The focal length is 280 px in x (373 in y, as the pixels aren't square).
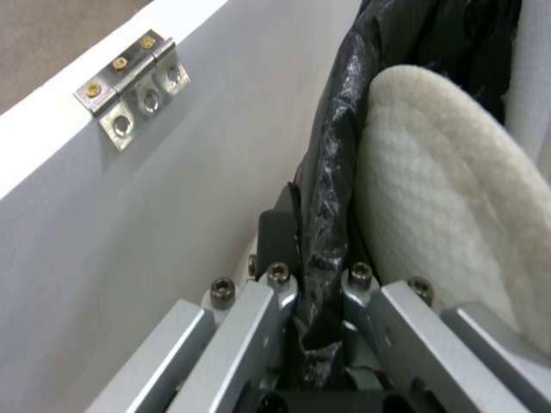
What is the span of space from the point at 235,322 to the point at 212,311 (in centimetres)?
1.3

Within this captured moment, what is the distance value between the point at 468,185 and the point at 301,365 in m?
0.066

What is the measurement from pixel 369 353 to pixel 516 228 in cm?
4.9

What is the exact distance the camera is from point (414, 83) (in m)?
0.101

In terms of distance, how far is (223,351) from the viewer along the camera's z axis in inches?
2.74

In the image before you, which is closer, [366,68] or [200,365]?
[200,365]

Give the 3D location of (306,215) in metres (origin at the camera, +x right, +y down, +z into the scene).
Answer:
(0.012, 0.003, 0.108)

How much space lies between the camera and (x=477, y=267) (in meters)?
0.084

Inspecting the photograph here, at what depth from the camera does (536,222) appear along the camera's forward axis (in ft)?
0.232

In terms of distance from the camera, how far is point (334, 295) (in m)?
0.093

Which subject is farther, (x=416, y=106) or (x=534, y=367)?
(x=416, y=106)

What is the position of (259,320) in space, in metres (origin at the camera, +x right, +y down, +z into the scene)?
(-0.004, 0.024, 0.077)

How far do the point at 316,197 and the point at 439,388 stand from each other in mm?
57

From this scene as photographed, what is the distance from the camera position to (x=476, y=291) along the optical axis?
0.085m

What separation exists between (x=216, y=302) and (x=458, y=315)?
0.234 ft

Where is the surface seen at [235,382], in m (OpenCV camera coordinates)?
(-0.009, 0.031, 0.066)

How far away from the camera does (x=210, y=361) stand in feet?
0.220

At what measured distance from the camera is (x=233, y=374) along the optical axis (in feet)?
0.211

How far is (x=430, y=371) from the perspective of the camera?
67mm

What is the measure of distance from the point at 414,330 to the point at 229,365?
0.152 ft
